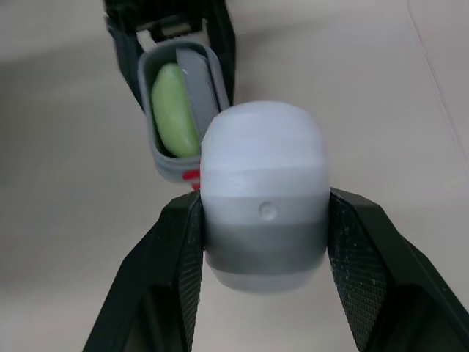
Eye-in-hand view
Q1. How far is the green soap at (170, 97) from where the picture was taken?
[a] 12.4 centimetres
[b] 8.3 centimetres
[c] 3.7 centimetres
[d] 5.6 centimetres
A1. [a]

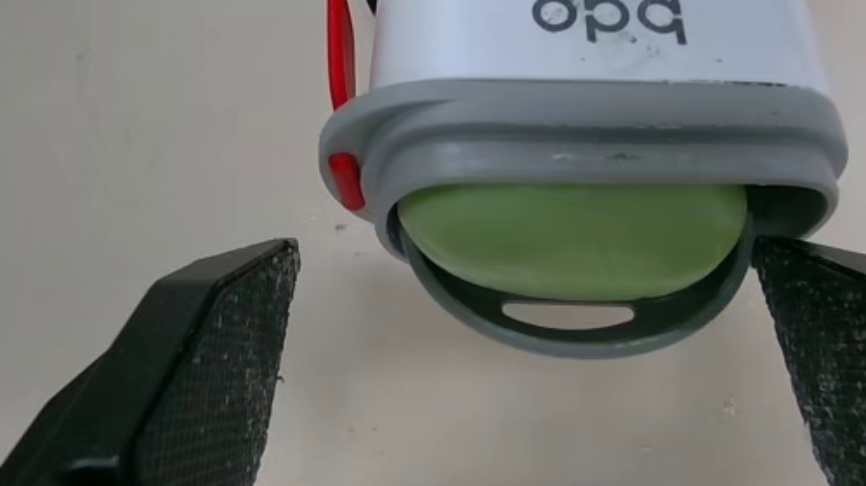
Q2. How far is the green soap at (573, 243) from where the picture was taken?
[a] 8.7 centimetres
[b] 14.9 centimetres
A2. [a]

